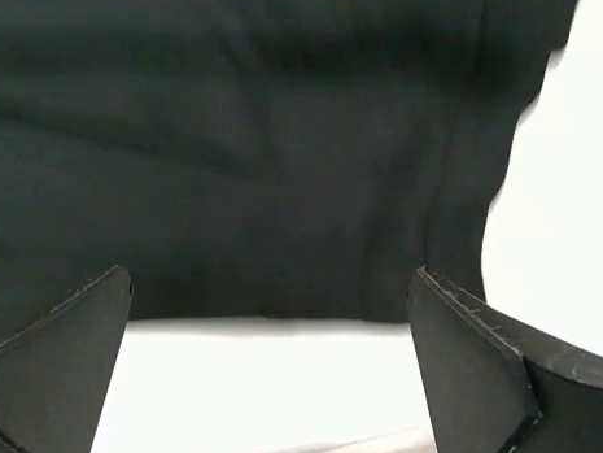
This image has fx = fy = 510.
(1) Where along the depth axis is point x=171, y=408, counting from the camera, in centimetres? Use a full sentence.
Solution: The distance between the lens and point x=171, y=408 is 30 centimetres.
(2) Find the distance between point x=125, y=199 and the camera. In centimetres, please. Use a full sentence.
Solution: The camera sees point x=125, y=199 at a depth of 25 centimetres.
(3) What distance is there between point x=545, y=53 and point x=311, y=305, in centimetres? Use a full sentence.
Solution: A straight line from point x=545, y=53 to point x=311, y=305 would be 18 centimetres long.
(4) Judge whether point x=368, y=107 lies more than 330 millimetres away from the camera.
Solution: no
